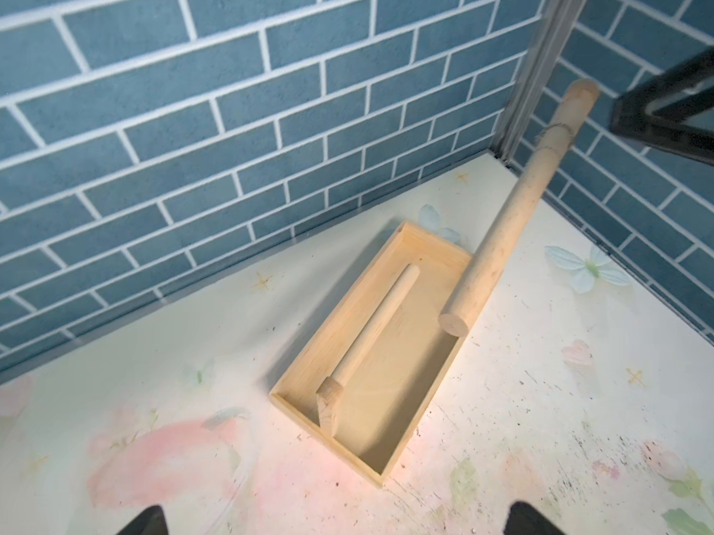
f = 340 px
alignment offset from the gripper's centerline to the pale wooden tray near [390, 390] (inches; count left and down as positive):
[-2.5, 7.0]
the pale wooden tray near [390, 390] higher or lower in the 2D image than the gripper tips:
higher
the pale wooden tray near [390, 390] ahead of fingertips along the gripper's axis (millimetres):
269
